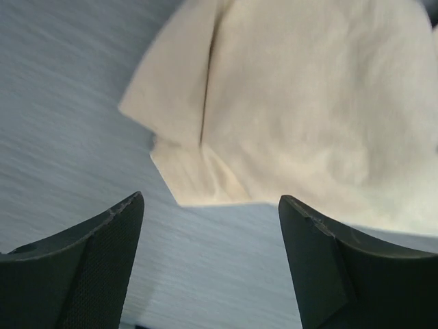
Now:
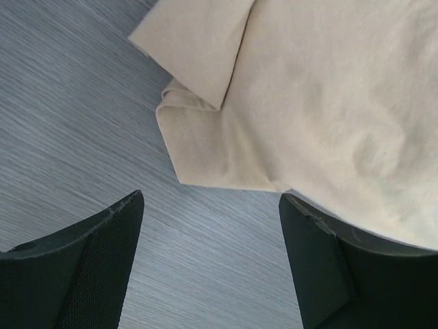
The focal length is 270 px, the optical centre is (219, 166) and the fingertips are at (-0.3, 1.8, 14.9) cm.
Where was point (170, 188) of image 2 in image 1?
[174, 208]
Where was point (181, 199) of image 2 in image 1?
[185, 215]
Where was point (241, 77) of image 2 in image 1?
[210, 122]
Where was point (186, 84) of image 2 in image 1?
[167, 135]
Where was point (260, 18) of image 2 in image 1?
[216, 74]
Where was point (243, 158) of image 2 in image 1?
[226, 181]
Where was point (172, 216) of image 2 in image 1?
[181, 228]
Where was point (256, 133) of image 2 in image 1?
[232, 162]
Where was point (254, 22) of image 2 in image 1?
[213, 77]
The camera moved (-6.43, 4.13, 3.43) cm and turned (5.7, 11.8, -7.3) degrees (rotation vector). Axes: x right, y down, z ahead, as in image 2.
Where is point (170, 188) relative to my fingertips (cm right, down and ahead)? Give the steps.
Match in image 1: (174, 208)
Lens distortion: small
Without the rotation = (174, 208) rotated by (-5.7, -11.8, 7.3) degrees = (105, 229)
Shift in x = 105 − 170 = -65 px
Pixels from centre = 105 − 219 = -114 px
Depth = (focal length × move right − pixels from centre × move ahead) ÷ shift = (270 × (-6.43) − (-114) × 3.43) ÷ (-65) = (-1736.1 − (-391.02)) ÷ (-65) = -1345.08 ÷ (-65) = 20.7 cm
Right of the camera = (x − centre x) × depth ÷ focal length = (170 − 219) × 20.7 ÷ 270 = -3.8 cm
Down from the camera = (y − centre y) × depth ÷ focal length = (188 − 166) × 20.7 ÷ 270 = 1.7 cm
From the fingertips = (right, down, depth) − fingertips = (-3.8, 1.7, 20.7) − (-0.3, 1.8, 14.9) = (-3.5, -0.1, 5.8) cm
Between the fingers? no
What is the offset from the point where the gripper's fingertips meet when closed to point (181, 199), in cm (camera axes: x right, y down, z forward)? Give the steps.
Match in image 1: (185, 215)
Lens distortion: small
Without the rotation = (185, 215) rotated by (-5.7, -11.8, 7.3) degrees = (116, 238)
Shift in x = 116 − 181 = -65 px
Pixels from centre = 116 − 219 = -103 px
Depth = (focal length × move right − pixels from centre × move ahead) ÷ shift = (270 × (-6.43) − (-103) × 3.43) ÷ (-65) = (-1736.1 − (-353.29)) ÷ (-65) = -1382.81 ÷ (-65) = 21.3 cm
Right of the camera = (x − centre x) × depth ÷ focal length = (181 − 219) × 21.3 ÷ 270 = -3.0 cm
Down from the camera = (y − centre y) × depth ÷ focal length = (199 − 166) × 21.3 ÷ 270 = 2.6 cm
From the fingertips = (right, down, depth) − fingertips = (-3.0, 2.6, 21.3) − (-0.3, 1.8, 14.9) = (-2.7, 0.8, 6.4) cm
Between the fingers? no
